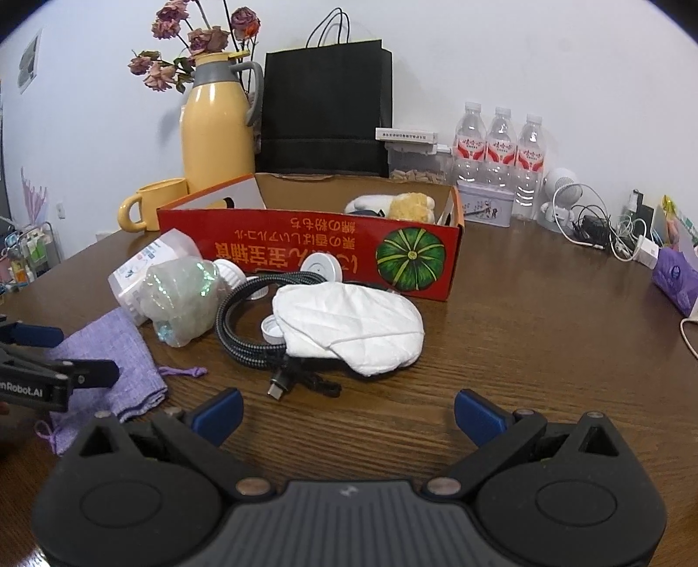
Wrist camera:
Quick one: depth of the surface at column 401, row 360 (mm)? The camera is 193 mm from the surface at column 401, row 360.
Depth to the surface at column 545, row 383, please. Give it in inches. The camera is 7.6 in from the surface at column 545, row 383.
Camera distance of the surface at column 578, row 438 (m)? Roughly 0.067 m from the viewpoint.
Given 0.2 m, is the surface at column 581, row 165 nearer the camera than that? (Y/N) N
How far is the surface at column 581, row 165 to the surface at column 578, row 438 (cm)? Around 69.6 cm.
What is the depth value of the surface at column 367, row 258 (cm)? About 27.5 cm from the camera.
